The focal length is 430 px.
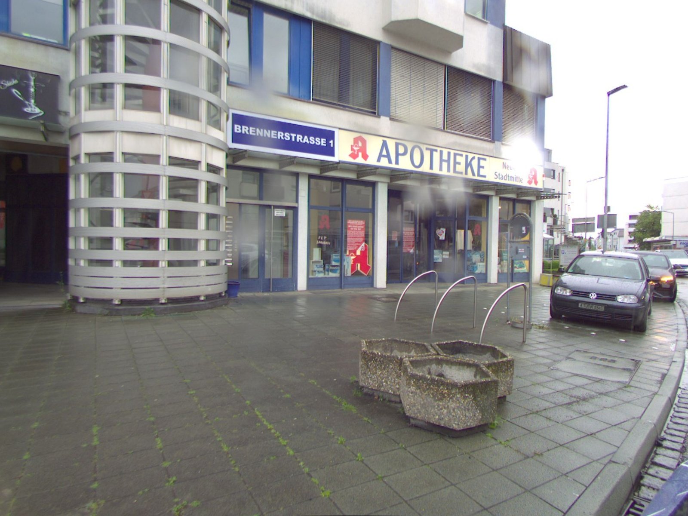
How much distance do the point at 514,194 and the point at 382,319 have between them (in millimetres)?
10118

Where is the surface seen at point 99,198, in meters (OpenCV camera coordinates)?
(-5.11, -1.21, 9.03)

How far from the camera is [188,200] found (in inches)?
306

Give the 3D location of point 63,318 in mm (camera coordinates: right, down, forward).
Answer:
(-4395, 917, 6801)

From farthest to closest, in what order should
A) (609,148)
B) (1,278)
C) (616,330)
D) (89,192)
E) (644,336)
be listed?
1. (609,148)
2. (1,278)
3. (89,192)
4. (616,330)
5. (644,336)

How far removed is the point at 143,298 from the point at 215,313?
1248 millimetres

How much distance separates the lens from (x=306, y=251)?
1399cm

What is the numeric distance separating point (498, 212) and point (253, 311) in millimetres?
10323

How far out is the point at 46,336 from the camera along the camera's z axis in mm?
5755

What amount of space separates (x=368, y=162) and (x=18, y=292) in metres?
9.21

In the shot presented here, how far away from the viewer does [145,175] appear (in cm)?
854

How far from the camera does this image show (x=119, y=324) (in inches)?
264

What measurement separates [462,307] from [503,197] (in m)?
7.38

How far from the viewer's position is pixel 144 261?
8.55 m

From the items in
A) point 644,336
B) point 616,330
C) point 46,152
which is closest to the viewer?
point 644,336

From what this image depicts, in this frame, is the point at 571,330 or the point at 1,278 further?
the point at 1,278

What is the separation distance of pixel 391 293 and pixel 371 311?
2.83 meters

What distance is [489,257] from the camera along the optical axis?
49.5 feet

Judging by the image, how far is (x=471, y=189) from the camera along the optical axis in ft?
46.9

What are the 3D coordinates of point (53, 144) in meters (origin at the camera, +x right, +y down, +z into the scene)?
(-5.88, -2.21, 8.74)

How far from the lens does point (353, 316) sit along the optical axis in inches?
307

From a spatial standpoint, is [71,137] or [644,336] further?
[71,137]
